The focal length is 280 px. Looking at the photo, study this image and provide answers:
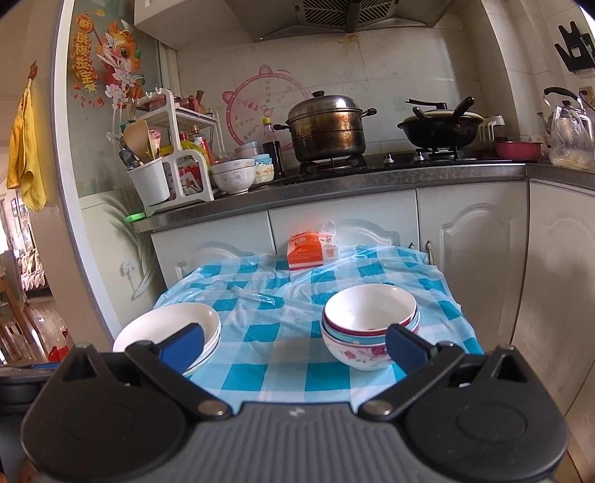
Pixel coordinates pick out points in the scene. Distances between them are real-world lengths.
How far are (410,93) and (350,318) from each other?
1112 mm

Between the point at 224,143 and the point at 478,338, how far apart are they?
130.8 cm

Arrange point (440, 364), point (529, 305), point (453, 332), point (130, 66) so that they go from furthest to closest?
1. point (130, 66)
2. point (529, 305)
3. point (453, 332)
4. point (440, 364)

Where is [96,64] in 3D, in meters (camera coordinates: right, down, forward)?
(-0.652, -0.600, 0.598)

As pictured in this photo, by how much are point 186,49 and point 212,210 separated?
0.99 metres

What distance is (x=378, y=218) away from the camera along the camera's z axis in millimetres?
715

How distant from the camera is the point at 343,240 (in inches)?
29.22

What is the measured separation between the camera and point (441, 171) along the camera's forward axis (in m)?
0.64

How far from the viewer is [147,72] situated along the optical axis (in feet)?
2.97

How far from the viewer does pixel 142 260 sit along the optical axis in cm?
84.0

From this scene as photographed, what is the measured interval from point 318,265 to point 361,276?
0.12 metres

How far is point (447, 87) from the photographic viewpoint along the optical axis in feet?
3.34

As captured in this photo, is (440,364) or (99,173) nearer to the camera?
(440,364)

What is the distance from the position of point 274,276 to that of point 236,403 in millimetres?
393

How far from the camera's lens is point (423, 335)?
35.6 centimetres

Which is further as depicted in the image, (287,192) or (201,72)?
(201,72)

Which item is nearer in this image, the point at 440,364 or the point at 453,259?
the point at 440,364

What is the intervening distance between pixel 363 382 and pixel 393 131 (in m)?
1.10

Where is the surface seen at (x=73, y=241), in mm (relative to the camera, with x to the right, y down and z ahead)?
(-567, -12, 542)

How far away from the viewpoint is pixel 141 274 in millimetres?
835

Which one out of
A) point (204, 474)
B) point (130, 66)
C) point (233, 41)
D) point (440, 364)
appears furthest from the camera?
point (233, 41)

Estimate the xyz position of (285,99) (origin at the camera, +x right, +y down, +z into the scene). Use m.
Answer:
(-0.051, -0.624, 1.119)

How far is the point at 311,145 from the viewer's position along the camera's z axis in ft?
2.76
